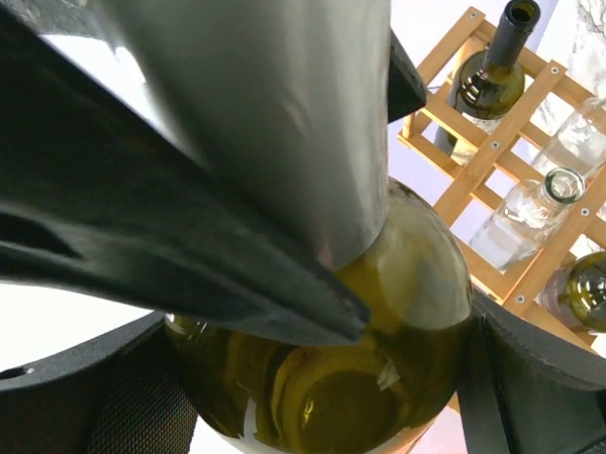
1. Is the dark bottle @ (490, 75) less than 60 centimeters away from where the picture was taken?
yes
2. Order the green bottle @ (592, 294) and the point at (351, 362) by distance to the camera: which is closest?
the point at (351, 362)
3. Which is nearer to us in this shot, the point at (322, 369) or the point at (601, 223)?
the point at (322, 369)
